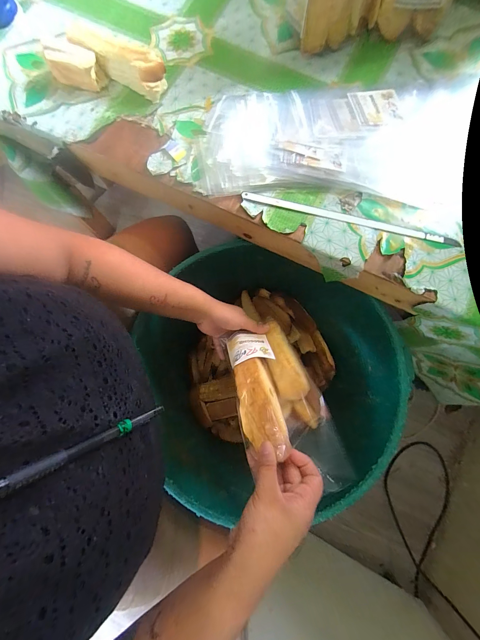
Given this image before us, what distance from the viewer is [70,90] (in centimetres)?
41.1

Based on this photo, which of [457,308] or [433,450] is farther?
[433,450]

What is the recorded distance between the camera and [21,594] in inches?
5.12

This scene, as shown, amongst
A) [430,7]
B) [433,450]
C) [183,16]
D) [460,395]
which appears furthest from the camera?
[433,450]

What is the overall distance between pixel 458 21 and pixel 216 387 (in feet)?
2.648

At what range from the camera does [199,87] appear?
1.351ft

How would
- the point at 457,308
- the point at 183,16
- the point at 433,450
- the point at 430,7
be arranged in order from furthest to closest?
the point at 433,450, the point at 183,16, the point at 430,7, the point at 457,308

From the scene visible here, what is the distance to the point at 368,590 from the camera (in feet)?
2.183

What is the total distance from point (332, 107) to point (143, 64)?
10.98 inches

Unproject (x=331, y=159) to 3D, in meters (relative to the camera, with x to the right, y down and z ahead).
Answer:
(0.127, -0.224, 0.366)

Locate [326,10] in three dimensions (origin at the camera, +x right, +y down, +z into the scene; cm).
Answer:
(12.3, -44.2, 37.5)

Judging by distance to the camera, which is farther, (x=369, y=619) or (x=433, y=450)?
(x=433, y=450)

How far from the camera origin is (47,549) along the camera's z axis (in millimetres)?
140

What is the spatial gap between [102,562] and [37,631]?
0.123 ft

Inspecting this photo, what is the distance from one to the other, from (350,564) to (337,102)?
1.079 m

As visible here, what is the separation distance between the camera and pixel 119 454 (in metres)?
0.199

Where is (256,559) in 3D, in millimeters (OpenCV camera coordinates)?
(13, 196, 215)

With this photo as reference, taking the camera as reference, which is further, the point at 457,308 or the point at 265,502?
the point at 457,308

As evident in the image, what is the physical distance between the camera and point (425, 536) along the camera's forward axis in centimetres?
79.2

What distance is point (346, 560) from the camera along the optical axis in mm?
746

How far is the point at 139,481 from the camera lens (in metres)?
0.207

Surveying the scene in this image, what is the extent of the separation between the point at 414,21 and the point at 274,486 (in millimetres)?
668

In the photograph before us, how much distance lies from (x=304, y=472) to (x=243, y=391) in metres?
0.113
